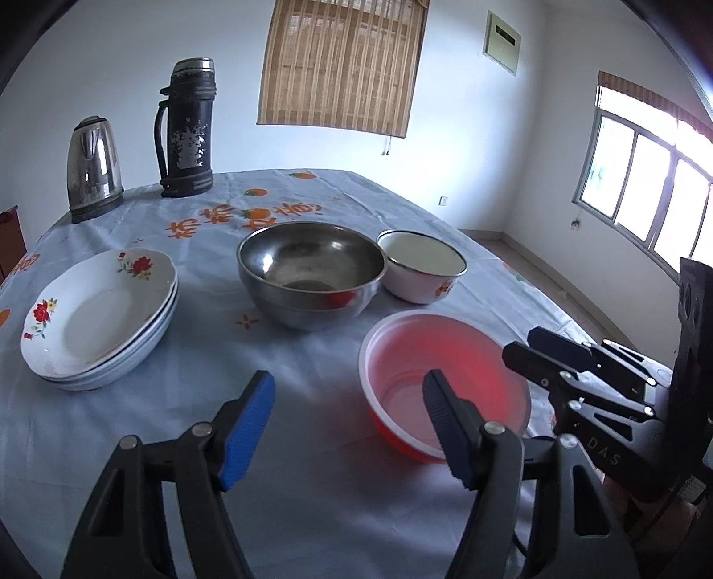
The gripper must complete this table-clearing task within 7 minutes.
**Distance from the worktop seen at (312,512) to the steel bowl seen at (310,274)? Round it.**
21 cm

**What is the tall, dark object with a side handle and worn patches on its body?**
A thermos flask

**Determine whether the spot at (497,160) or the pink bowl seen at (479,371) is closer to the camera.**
the pink bowl seen at (479,371)

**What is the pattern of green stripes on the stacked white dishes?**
They have red flowers, not green stripes.

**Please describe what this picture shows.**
Black gripper fingers are seen in front of a cloth-covered table holding dishes, bowls and drink containers, in a white-walled room with windows.

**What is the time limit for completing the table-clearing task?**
The time limit is 7 minutes.

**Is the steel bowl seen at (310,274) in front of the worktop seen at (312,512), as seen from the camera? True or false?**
false

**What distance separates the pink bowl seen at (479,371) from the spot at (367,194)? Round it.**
54 cm

